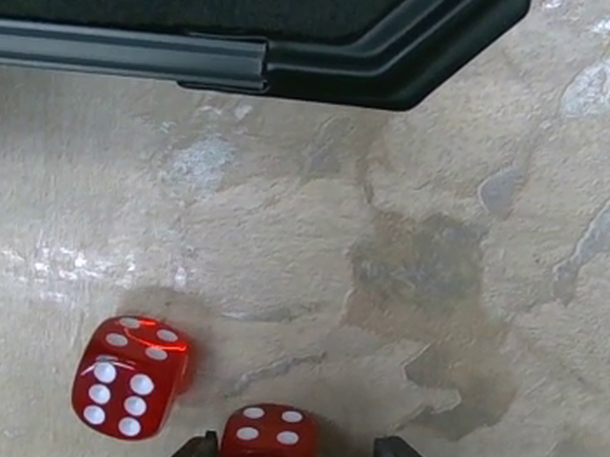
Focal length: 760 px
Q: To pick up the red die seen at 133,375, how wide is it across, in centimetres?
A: About 1.8 centimetres.
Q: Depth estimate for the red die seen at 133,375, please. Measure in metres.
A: It's 0.136 metres away.
